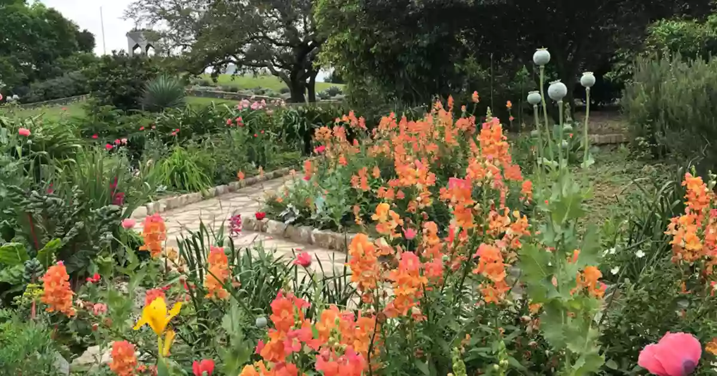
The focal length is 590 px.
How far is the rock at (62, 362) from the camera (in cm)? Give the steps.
Edge pixels: (56, 351), (68, 375)
Actual size ≈ 11.0 cm
Size in pixels = √((68 - 56)² + (375 - 351)²) = 27 px
Distance = focal length × actual size / size in pixels = 590 × 11.0 / 27 = 240.4 cm
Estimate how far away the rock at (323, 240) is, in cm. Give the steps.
Edge pixels: (311, 238), (332, 238)
Actual size ≈ 16.3 cm
Size in pixels = 332 - 311 = 21 px
Distance = focal length × actual size / size in pixels = 590 × 16.3 / 21 = 458.0 cm
